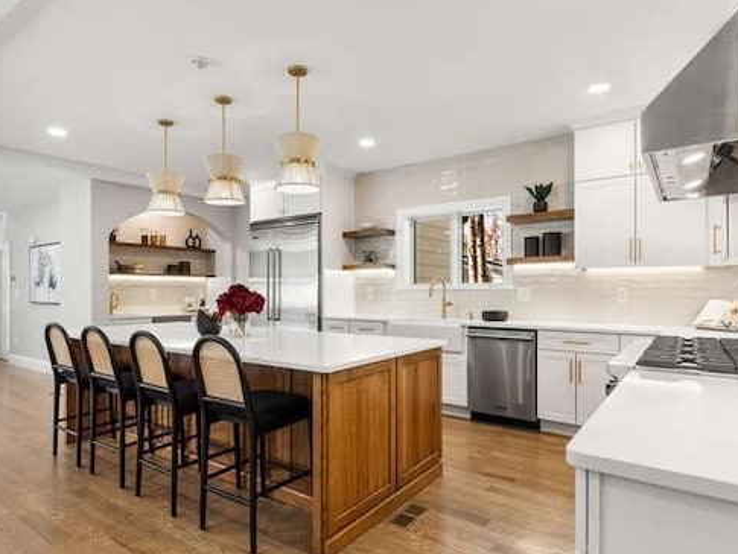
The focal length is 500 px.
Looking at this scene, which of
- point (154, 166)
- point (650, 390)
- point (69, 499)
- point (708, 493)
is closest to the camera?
point (708, 493)

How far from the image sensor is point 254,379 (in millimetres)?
2993

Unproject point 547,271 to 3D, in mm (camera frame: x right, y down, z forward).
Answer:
(1710, -51, 4848)

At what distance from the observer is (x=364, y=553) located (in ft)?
7.70

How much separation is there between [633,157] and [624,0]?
180cm

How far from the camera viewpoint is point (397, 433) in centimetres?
285

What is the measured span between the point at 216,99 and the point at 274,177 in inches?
98.4

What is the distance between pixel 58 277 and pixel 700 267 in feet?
25.6

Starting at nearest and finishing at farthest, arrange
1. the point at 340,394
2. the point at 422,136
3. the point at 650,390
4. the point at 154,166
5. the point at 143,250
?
the point at 650,390 → the point at 340,394 → the point at 422,136 → the point at 154,166 → the point at 143,250

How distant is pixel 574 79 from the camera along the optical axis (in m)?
3.47

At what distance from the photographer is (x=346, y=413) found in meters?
2.45

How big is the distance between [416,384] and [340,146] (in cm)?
290

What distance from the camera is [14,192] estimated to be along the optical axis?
277 inches

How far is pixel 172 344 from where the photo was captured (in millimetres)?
2965

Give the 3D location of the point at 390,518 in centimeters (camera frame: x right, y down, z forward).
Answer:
(11, 129, 269)

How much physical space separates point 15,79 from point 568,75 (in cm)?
379

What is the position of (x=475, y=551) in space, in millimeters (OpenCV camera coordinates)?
(498, 1289, 2366)

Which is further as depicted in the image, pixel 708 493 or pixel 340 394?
pixel 340 394

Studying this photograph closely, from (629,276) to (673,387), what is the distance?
322cm

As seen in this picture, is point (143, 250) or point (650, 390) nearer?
point (650, 390)

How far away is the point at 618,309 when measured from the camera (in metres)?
4.48

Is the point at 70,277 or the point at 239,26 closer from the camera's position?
the point at 239,26

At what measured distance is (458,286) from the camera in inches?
211
